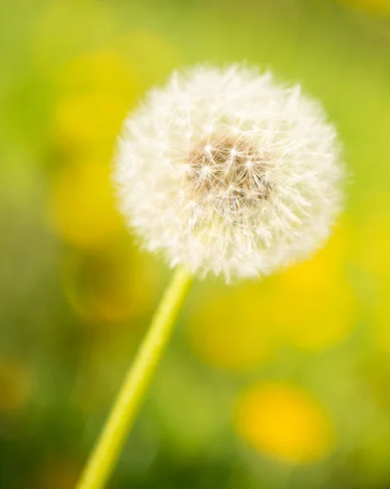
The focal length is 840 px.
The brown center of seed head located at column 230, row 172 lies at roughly 6 inches from the camera.
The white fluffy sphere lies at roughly 6 inches from the camera.
